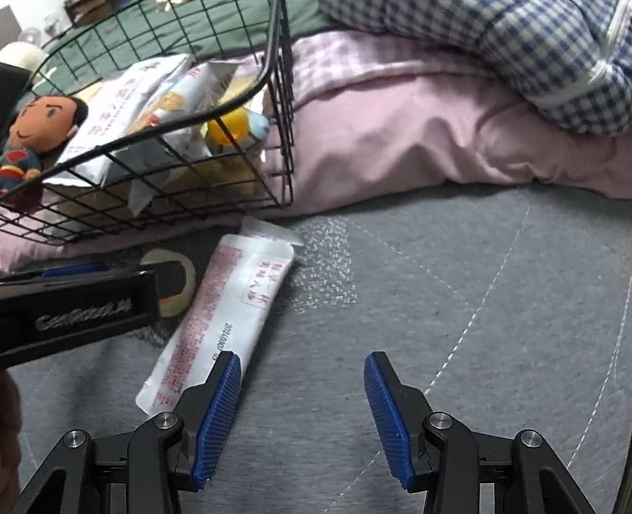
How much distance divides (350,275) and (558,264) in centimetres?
16.1

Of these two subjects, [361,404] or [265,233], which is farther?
[265,233]

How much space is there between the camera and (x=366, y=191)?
228mm

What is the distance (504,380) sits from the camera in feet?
0.514

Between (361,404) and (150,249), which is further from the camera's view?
(150,249)

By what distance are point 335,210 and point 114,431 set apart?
228 mm

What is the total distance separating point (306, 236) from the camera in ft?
0.749

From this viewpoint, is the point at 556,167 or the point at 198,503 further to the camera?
the point at 556,167

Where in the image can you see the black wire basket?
(281, 78)

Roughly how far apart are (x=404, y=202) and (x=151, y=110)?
184 millimetres

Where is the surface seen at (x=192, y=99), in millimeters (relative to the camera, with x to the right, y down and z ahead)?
(-71, -93, 161)

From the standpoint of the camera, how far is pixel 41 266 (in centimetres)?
25.2

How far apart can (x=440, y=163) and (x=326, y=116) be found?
3.77 inches

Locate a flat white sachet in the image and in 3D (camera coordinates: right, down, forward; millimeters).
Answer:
[223,318], at (-54, 35, 179)

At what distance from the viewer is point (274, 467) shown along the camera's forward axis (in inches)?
5.81

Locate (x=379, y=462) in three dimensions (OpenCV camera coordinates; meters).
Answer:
(0.036, 0.110, 0.144)

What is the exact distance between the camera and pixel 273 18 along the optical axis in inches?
5.06

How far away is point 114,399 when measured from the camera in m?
0.175

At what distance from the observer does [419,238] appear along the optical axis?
21.6cm
